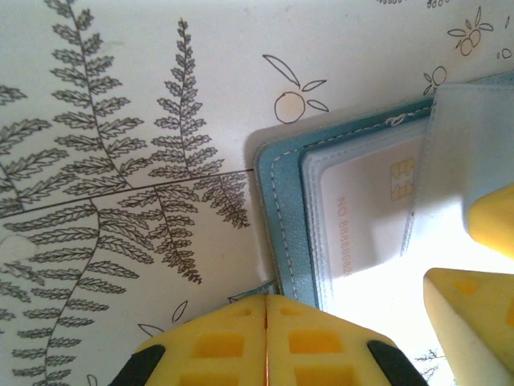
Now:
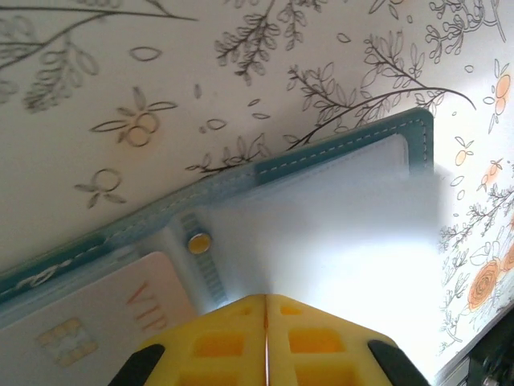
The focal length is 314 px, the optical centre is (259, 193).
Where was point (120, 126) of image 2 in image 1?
[461, 35]
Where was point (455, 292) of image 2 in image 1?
out of view
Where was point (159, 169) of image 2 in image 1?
[466, 78]
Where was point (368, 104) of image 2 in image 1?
out of view
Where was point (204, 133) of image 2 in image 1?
[498, 58]
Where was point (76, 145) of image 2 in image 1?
[436, 41]
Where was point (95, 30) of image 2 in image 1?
out of view
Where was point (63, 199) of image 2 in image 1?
[415, 81]
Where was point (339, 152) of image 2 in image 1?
out of view
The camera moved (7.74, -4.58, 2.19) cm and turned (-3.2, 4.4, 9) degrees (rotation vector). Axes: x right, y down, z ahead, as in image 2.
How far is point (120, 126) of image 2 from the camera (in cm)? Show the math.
In image 1: (461, 35)
Lens distortion: small
With the camera's turn undone = (461, 35) rotated by (3.2, -4.4, -9) degrees = (407, -8)
Disparity in x = 407 - 120 = 287 px
Pixels from centre = 407 - 259 = 148 px
Depth = (focal length * move right - pixels from centre * move ahead) / disparity = (314 * 7.74 - 148 * 2.19) / 287 = (2430.36 - 324.12) / 287 = 2106.24 / 287 = 7.3 cm
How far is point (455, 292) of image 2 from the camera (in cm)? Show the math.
In image 1: out of view, so can't triangulate
Depth by eye ~ 19.8 cm
